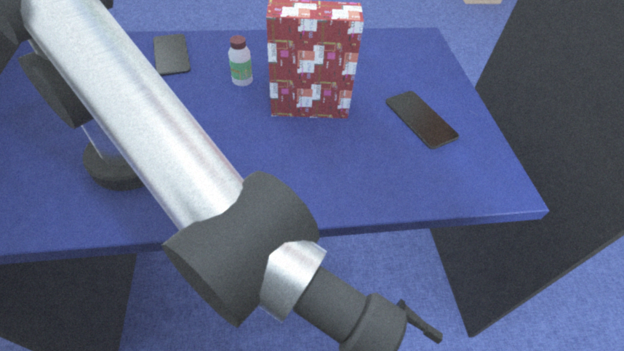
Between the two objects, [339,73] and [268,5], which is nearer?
[268,5]

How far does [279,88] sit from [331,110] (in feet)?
0.362

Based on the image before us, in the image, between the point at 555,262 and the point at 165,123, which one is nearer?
the point at 165,123

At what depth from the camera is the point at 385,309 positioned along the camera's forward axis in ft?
1.044

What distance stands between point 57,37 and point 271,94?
0.368 meters

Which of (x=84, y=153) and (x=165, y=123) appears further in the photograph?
(x=84, y=153)

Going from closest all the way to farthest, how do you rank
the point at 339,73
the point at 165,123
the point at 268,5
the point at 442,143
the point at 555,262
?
the point at 165,123 → the point at 268,5 → the point at 339,73 → the point at 442,143 → the point at 555,262

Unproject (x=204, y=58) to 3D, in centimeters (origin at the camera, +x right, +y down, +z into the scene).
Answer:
(-24.1, -26.3, 82.1)

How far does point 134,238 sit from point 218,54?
0.475 m

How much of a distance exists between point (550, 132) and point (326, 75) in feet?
1.904

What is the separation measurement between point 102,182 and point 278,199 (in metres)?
0.385

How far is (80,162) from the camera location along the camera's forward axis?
0.623m

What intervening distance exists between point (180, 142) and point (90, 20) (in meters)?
0.153

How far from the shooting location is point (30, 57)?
0.431 meters

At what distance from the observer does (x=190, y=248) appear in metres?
0.294

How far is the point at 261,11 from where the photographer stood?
8.560ft

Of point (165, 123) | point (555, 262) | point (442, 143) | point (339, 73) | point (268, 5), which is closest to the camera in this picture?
point (165, 123)

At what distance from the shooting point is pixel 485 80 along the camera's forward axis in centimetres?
109.3

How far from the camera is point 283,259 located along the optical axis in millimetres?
314

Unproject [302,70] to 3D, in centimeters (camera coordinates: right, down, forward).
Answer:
(-1.6, -18.2, 63.3)

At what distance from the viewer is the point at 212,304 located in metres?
0.346

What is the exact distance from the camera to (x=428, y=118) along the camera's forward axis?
2.370 feet

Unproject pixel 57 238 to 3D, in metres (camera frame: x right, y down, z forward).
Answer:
(-0.370, 0.092, 0.534)
